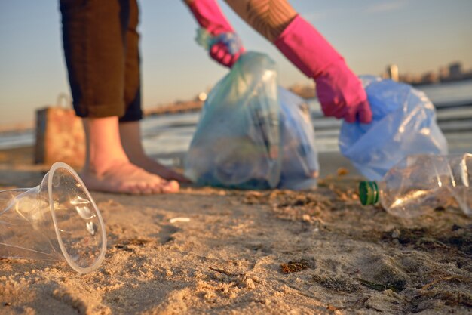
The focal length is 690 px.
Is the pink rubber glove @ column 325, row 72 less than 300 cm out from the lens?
yes
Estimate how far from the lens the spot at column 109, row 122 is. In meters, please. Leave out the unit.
1.729
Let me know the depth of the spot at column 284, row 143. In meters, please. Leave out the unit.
1.857
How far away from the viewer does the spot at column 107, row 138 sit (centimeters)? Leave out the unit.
174.4
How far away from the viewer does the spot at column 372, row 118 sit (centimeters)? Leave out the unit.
173.8
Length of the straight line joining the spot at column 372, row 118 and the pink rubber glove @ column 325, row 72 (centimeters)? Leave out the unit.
21.4
